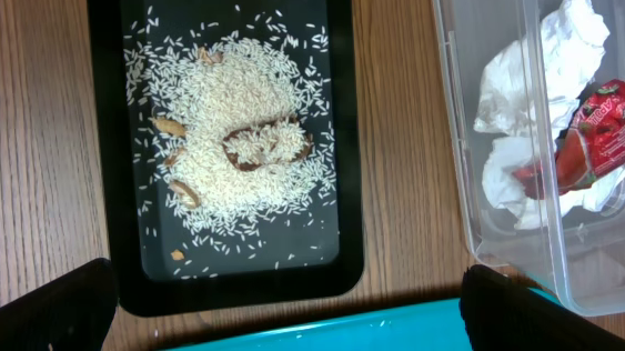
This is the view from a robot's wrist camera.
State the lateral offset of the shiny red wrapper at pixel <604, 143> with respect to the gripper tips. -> 26.5 cm right.
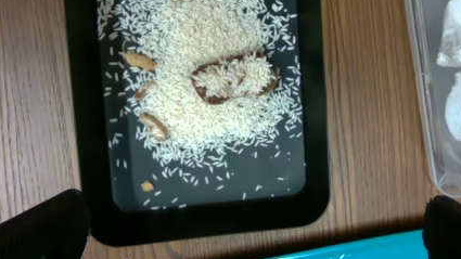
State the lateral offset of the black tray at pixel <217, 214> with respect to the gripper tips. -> 3.5 cm left.
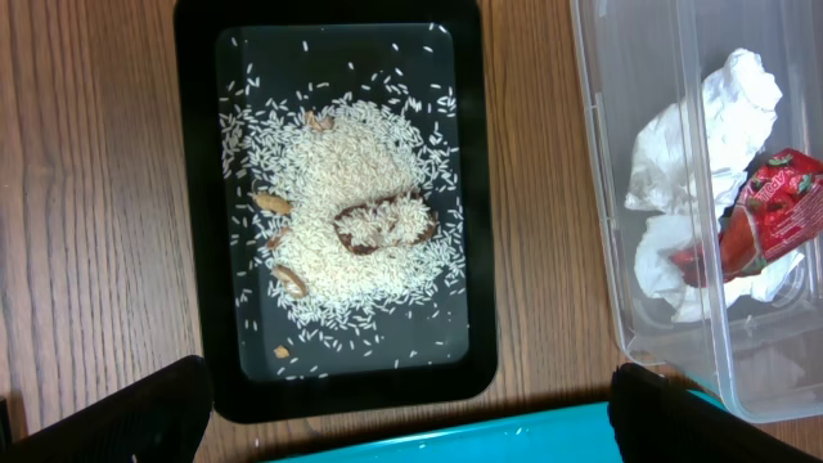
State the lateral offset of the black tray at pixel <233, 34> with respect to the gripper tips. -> 12.3 cm left.
